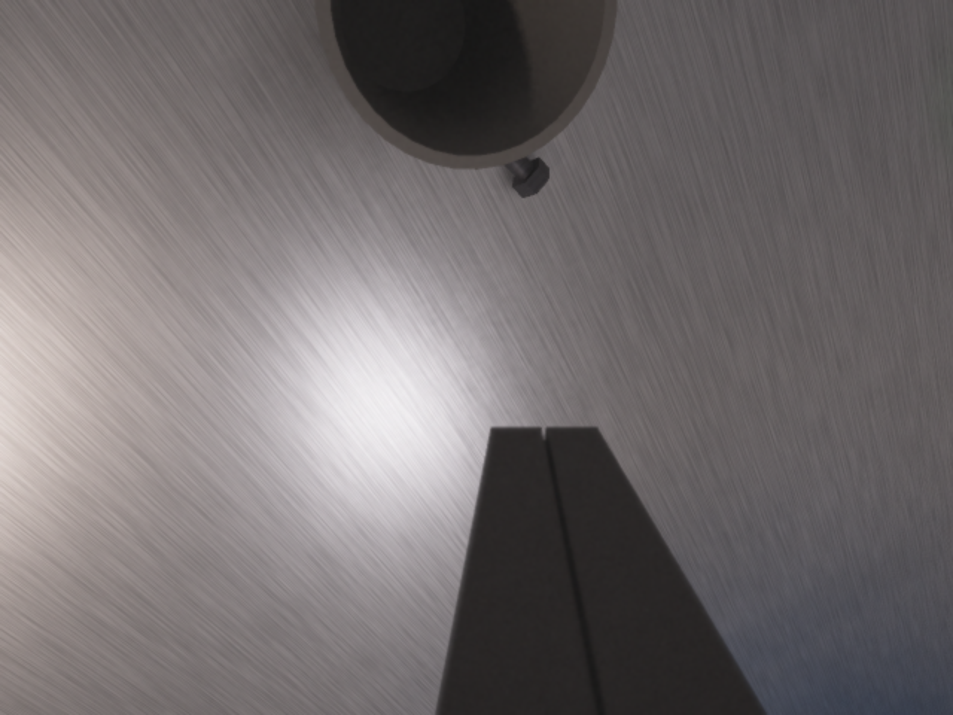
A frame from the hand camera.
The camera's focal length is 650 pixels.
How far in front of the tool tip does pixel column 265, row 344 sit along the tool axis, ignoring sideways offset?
13.8 centimeters forward.
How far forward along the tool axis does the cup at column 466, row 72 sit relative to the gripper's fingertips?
The cup at column 466, row 72: 15.0 centimeters.
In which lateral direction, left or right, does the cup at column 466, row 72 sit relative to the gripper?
Easy: left.
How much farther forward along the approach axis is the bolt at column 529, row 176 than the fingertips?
15.9 centimeters or so.
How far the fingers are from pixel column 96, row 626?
26.2 centimeters, roughly.
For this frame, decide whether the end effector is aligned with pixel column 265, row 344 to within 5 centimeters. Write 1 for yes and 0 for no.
0
